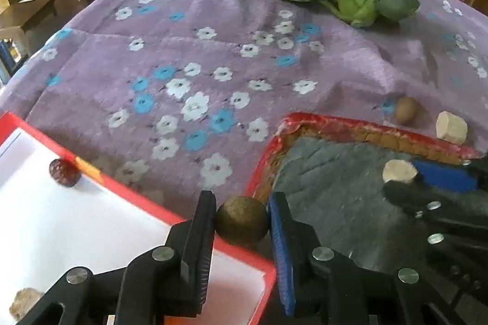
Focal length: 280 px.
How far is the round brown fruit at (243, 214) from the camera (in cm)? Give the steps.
Physical span: about 2.1 cm
Edges: (236, 244), (249, 196)
Span in pixels = sqrt((249 - 236)^2 + (244 - 196)^2) = 50 px
Depth = focal length * physical span / span in pixels = 280 * 2.1 / 50 = 11.8 cm
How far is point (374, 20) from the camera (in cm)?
34.2
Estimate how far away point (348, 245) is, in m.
0.168
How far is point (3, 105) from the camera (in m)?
0.225
